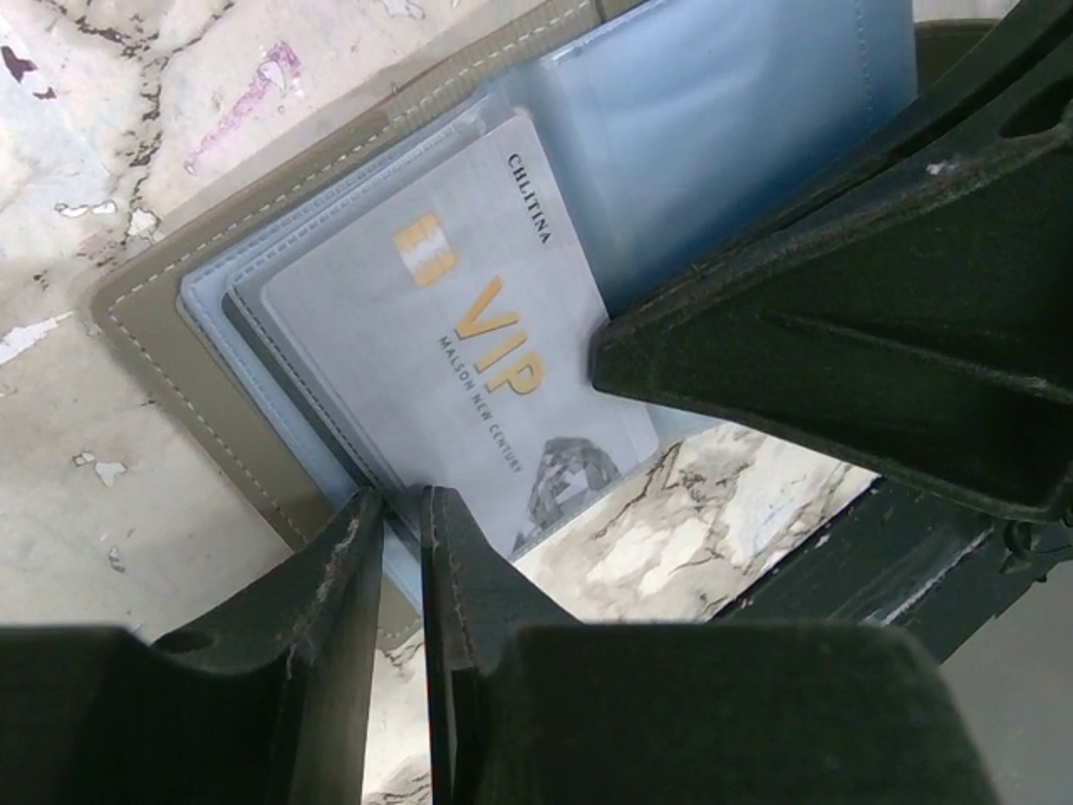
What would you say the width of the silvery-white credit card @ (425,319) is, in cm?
6.1
